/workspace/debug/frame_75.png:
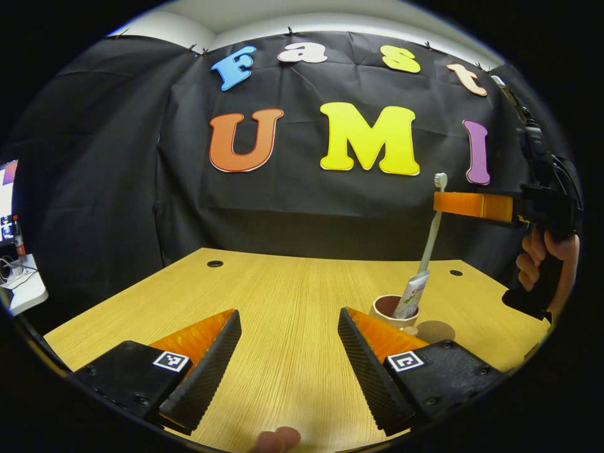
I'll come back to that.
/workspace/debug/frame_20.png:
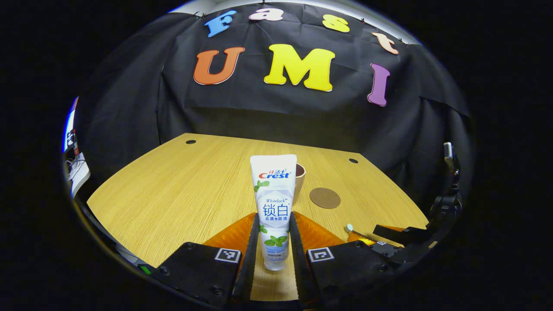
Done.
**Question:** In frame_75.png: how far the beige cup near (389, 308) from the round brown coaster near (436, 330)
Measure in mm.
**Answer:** 117 millimetres.

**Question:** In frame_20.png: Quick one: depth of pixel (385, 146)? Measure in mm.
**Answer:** 654 millimetres.

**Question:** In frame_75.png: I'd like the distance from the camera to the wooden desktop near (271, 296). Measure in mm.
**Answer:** 408 millimetres.

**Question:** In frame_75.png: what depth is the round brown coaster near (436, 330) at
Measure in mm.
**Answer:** 253 millimetres.

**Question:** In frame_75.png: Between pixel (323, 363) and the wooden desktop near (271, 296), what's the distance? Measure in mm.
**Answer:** 219 millimetres.

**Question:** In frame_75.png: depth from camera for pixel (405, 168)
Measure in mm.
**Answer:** 583 millimetres.

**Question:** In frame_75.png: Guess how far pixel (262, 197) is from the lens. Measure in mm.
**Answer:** 647 millimetres.

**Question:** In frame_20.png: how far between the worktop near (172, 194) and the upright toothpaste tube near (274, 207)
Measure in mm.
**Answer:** 277 millimetres.

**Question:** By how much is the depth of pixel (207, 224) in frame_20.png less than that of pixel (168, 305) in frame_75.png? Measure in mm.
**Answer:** 109 millimetres.

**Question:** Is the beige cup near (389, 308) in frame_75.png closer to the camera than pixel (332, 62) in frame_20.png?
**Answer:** Yep.

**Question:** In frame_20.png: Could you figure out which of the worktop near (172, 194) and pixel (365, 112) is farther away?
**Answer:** Pixel (365, 112).

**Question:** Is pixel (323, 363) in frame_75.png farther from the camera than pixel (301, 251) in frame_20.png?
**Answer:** Yep.

